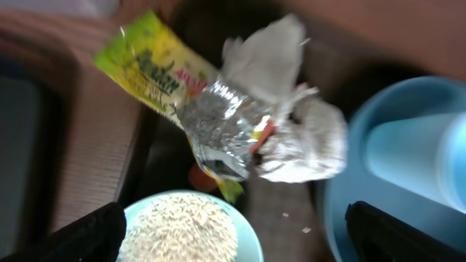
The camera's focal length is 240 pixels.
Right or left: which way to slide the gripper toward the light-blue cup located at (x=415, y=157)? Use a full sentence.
The lateral correction needed for the light-blue cup located at (x=415, y=157) is to the right.
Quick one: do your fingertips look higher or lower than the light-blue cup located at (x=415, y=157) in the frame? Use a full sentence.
In the frame, the fingertips appear lower than the light-blue cup located at (x=415, y=157).
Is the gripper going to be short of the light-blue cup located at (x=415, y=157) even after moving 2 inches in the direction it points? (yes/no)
yes
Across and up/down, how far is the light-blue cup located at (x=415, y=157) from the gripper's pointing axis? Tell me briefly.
You'd move 5.3 inches to the right and 0.9 inches down.
